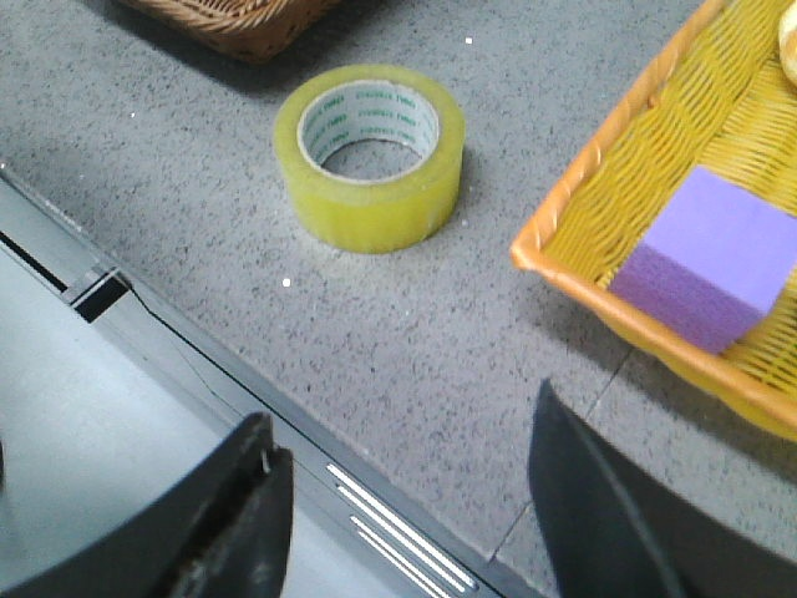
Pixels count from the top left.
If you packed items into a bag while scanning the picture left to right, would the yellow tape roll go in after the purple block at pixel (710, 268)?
No.
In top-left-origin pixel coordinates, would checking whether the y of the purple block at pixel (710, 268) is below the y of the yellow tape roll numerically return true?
No.
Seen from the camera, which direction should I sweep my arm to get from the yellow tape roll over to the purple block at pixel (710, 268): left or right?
Right.
